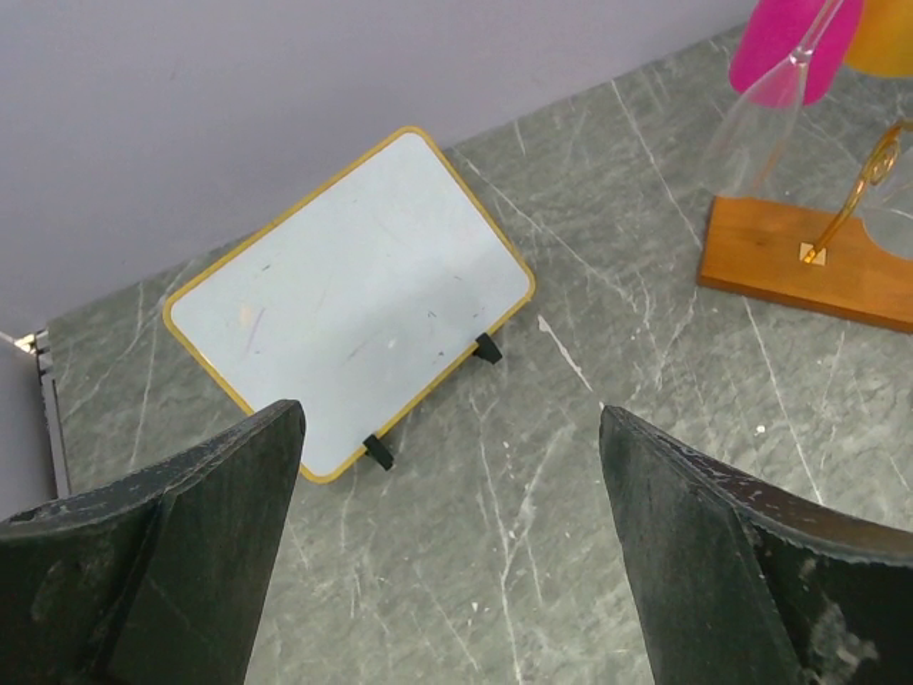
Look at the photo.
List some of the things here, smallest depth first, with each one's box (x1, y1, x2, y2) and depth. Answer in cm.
1. pink cup: [729, 0, 863, 104], 42.9 cm
2. white board: [164, 128, 535, 482], 51.6 cm
3. wooden glass holder: [698, 120, 913, 333], 58.2 cm

